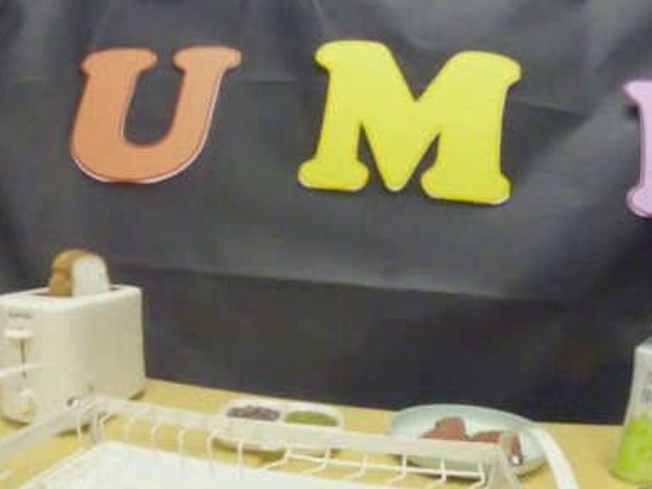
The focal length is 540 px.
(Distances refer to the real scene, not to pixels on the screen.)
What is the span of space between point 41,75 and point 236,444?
879 millimetres

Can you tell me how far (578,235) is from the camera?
82.4 cm

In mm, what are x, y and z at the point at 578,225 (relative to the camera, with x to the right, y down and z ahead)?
(410, -46, 826)

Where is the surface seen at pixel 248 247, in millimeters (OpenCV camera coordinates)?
(-126, 2, 878)

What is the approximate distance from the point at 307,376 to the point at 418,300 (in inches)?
8.91

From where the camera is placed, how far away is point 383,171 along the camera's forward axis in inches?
34.42

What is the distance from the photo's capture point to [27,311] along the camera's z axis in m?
0.51

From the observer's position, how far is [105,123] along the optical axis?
908mm

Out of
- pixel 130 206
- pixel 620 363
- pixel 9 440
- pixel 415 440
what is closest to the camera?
pixel 9 440

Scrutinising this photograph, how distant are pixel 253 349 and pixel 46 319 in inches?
16.11

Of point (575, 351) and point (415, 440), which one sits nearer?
point (415, 440)

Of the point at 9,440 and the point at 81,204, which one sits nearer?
the point at 9,440

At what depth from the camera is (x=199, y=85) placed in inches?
35.80

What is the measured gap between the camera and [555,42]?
2.869ft

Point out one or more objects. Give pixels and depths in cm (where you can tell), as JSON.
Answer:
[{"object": "white toaster", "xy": [69, 348], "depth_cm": 52.4}, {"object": "green bottle", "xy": [651, 402], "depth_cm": 46.8}, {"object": "small two-part dish", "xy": [277, 413]}]

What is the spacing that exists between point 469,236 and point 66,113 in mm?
776

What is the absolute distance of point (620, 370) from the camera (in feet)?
2.60

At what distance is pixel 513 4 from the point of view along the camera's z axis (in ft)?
2.92
